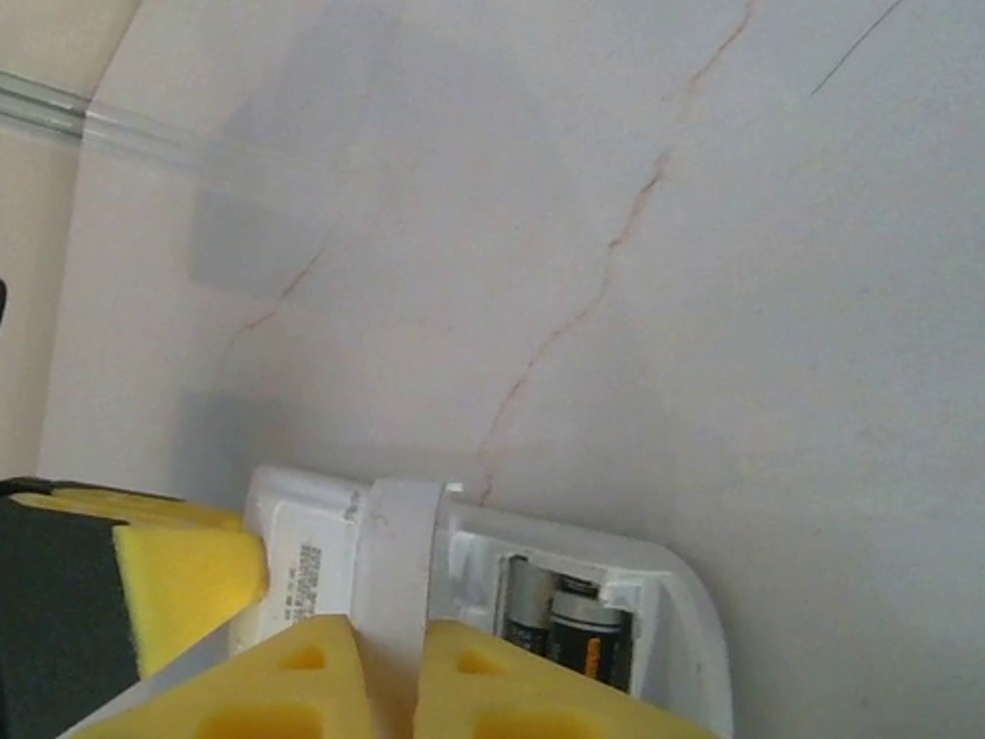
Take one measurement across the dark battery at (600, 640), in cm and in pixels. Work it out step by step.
Physical size ≈ 1.2 cm
Edge pixels: (548, 622), (632, 652)
Size in the image = sqrt((632 - 548)^2 + (652 - 622)^2) = 89 px
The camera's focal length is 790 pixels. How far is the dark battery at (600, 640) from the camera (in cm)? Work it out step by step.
Distance from the camera = focal length * physical size / size in the image = 790 * 1.2 / 89 = 10.7 cm
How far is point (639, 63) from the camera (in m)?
0.136
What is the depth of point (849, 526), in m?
0.095
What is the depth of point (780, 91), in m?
0.112
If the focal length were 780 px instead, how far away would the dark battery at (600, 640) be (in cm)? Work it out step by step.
Distance from the camera = focal length * physical size / size in the image = 780 * 1.2 / 89 = 10.5 cm
